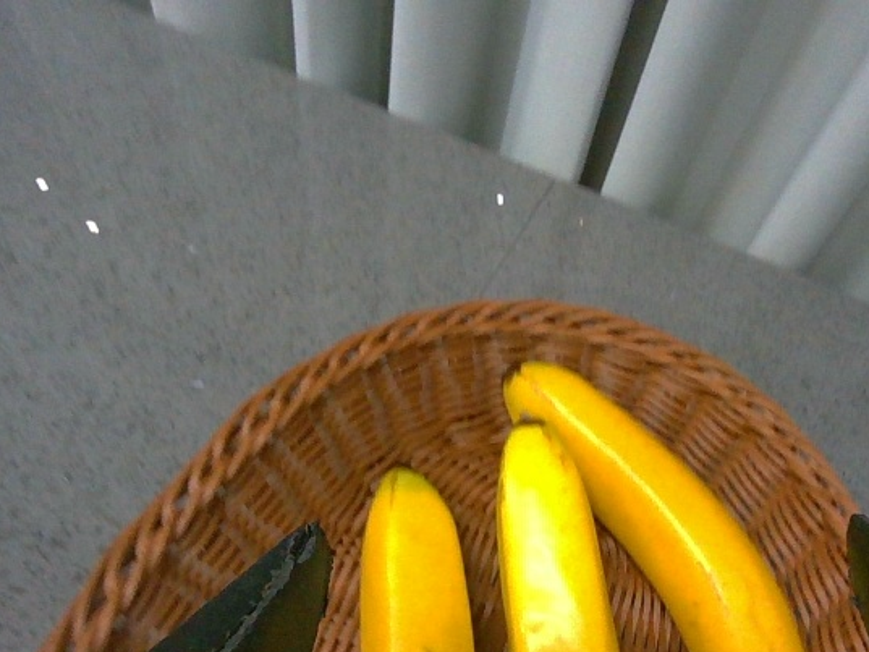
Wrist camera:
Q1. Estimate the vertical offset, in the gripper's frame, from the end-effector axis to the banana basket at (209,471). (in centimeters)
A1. down 6.0 centimeters

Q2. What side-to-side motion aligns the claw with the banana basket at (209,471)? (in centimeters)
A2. left 11.2 centimeters

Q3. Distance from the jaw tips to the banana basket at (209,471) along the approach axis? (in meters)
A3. 0.098 meters

